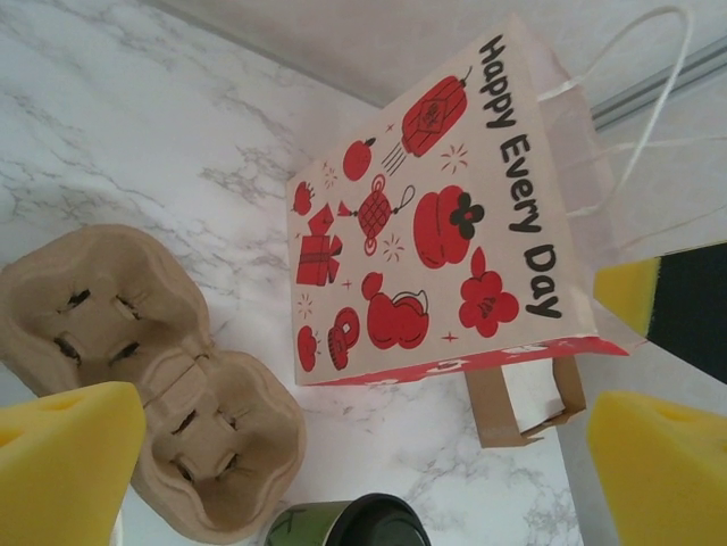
Question: Can you tell how far point (174,482) is from the camera?
Answer: 0.256m

Question: Camera distance of point (80,80)?
Answer: 0.353m

Question: How far away does the paper bag at (432,228) sit from the point where this was shot?
Answer: 0.308m

Question: Tell me the distance from the viewpoint to the cup carrier at (149,377).
Answer: 0.266m

Question: Please tell me the depth of point (184,458) as seen from the camera.
Answer: 0.298m

